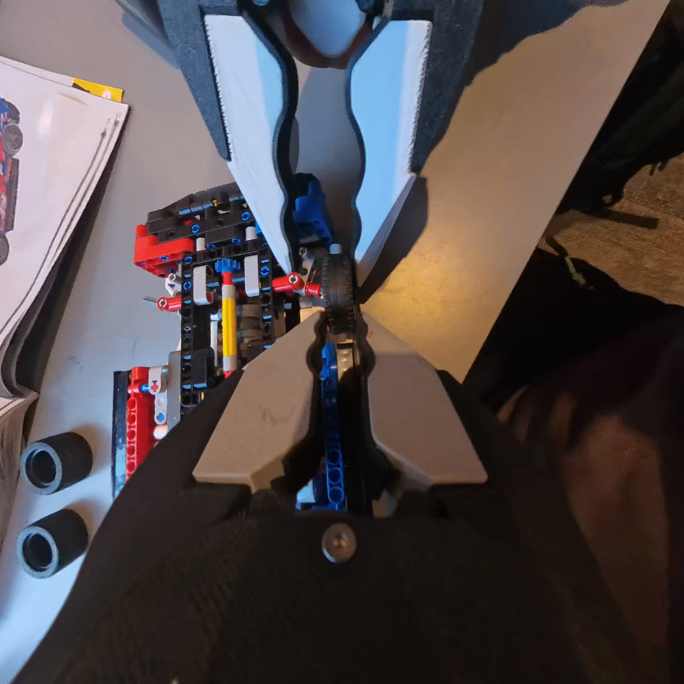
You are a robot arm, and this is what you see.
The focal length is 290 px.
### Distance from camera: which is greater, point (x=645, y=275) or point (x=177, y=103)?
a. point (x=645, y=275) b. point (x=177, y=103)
a. point (x=645, y=275)

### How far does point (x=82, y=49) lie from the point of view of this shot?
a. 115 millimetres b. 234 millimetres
b. 234 millimetres

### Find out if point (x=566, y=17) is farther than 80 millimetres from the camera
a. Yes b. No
a. Yes

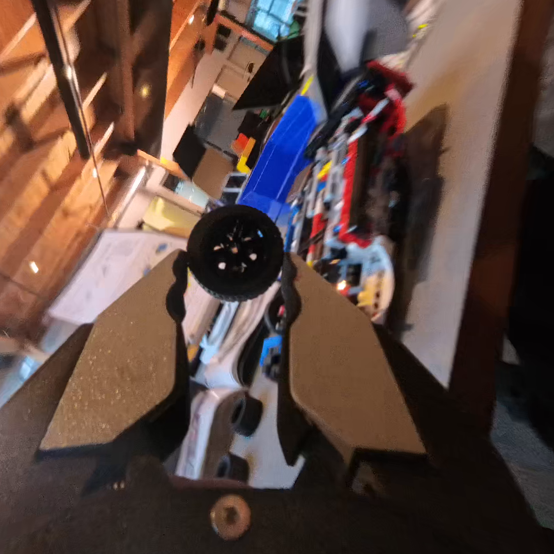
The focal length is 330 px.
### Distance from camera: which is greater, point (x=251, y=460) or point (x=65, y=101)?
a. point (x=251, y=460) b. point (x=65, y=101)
b. point (x=65, y=101)

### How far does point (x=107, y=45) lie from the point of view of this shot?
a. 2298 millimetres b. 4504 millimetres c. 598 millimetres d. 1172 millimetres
b. 4504 millimetres

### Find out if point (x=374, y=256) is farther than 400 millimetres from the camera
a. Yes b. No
b. No

